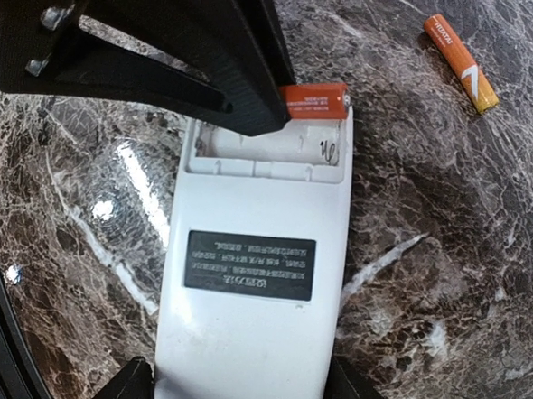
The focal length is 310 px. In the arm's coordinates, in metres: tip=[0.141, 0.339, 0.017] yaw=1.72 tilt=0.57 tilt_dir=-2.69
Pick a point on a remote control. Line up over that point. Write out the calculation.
Remote control: at (251, 335)
Where the gripper would land: (239, 374)
Gap right in the picture ≈ 0.007 m
Gap up in the picture ≈ 0.017 m
Picture right, in the arm's axes = (cos(yaw), sin(yaw)) = (cos(1.72), sin(1.72)) = (-0.149, 0.989)
Picture up, in the arm's axes = (-sin(yaw), cos(yaw)) = (-0.989, -0.149)
Move = gap right * picture right + gap up * picture up = 0.007 * (-0.149, 0.989) + 0.017 * (-0.989, -0.149) = (-0.018, 0.004) m
Target = tip + move = (0.141, 0.339) + (-0.018, 0.004) = (0.123, 0.343) m
Distance to move = sqrt((-0.018)^2 + 0.004^2) = 0.018 m
Lined up before moving (within 0.02 m)? 0.018 < 0.02, so yes
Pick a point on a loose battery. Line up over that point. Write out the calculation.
Loose battery: at (461, 63)
Where the gripper would land: (239, 374)
Gap right in the picture ≈ 0.087 m
Gap up in the picture ≈ 0.108 m
Picture right, in the arm's axes = (cos(yaw), sin(yaw)) = (cos(1.72), sin(1.72)) = (-0.149, 0.989)
Picture up, in the arm's axes = (-sin(yaw), cos(yaw)) = (-0.989, -0.149)
Move = gap right * picture right + gap up * picture up = 0.087 * (-0.149, 0.989) + 0.108 * (-0.989, -0.149) = (-0.120, 0.070) m
Target = tip + move = (0.141, 0.339) + (-0.120, 0.070) = (0.021, 0.409) m
Distance to move = sqrt((-0.120)^2 + 0.070^2) = 0.139 m
Lined up before moving (within 0.02 m)? 0.139 >= 0.02, so no
